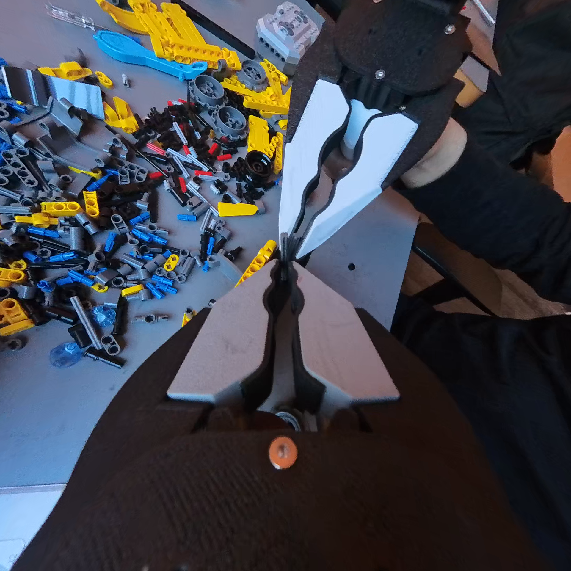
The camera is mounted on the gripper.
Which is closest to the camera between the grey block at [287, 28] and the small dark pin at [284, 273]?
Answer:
small dark pin
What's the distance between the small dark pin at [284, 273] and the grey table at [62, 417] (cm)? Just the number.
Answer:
16.6
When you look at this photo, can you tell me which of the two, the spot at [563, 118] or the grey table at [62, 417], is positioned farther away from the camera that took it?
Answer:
spot at [563, 118]
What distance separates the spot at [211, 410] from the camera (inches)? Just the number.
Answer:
2.4
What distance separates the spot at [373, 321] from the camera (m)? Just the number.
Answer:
0.089
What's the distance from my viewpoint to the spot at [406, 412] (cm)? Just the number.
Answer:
6.1
